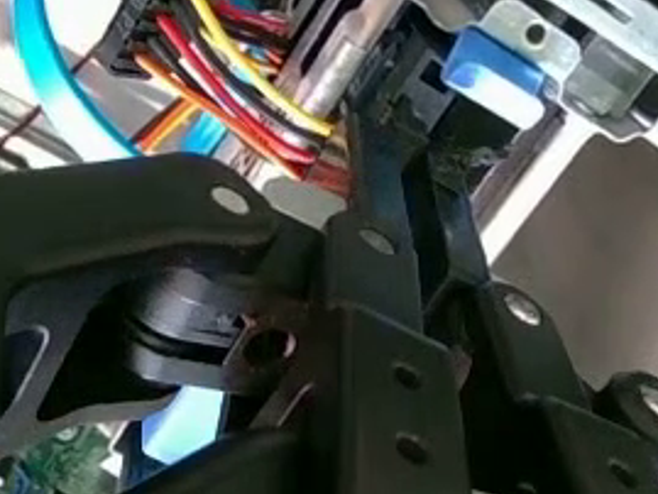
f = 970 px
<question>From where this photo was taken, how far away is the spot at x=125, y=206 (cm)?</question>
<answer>~10.1 cm</answer>
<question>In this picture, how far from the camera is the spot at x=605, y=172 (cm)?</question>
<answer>~26.9 cm</answer>
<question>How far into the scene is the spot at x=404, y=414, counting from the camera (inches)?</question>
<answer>~3.5 in</answer>
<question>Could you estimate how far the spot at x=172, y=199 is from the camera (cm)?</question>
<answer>~10.7 cm</answer>
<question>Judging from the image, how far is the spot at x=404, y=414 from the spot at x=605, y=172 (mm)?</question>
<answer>~197 mm</answer>
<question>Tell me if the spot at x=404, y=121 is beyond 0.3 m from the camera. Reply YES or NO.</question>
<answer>NO</answer>
